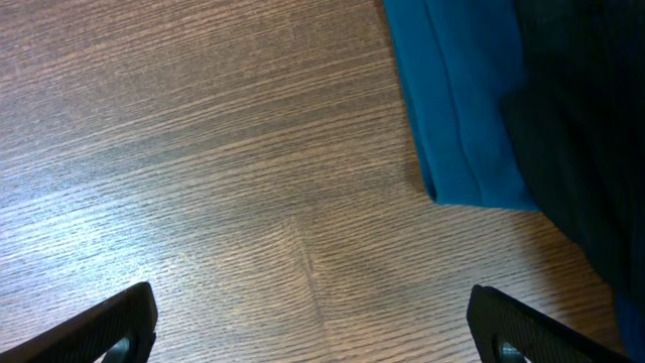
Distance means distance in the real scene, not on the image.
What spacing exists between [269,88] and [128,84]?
74 millimetres

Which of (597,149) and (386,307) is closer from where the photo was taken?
(597,149)

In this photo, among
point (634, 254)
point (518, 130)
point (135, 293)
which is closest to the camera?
point (135, 293)

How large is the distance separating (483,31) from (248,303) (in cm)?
17.7

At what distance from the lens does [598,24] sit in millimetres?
123

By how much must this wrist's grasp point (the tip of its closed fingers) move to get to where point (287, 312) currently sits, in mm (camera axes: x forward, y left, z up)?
(70, 16, -31)

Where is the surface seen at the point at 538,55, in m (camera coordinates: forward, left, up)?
(0.142, -0.097, 0.055)

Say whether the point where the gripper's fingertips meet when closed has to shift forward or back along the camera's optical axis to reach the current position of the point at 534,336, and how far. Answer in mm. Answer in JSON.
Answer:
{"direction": "back", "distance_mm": 26}

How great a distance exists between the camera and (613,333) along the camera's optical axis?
160 millimetres

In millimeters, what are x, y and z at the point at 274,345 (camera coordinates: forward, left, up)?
(164, 23, -83)

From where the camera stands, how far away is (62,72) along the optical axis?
16.9 centimetres

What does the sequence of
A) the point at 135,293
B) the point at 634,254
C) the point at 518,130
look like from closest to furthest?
the point at 135,293 < the point at 634,254 < the point at 518,130

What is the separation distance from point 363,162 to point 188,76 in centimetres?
10.0

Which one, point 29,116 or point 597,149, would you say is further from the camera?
point 29,116

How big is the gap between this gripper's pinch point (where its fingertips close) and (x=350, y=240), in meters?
0.072

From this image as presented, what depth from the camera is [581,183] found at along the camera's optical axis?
0.445ft

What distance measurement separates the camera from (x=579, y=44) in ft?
0.423

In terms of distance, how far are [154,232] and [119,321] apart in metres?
0.098

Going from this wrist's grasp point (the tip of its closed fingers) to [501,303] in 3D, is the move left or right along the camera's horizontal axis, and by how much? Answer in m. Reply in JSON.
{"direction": "right", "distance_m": 0.045}

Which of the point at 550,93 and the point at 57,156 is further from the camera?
the point at 57,156

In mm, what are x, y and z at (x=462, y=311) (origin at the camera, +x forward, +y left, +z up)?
(163, -71, -65)

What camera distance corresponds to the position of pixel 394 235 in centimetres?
16.4

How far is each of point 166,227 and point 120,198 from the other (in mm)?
29

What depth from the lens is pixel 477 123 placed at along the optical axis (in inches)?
6.10

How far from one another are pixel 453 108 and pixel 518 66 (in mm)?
39

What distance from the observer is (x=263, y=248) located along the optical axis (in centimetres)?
16.5

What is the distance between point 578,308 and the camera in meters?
0.161
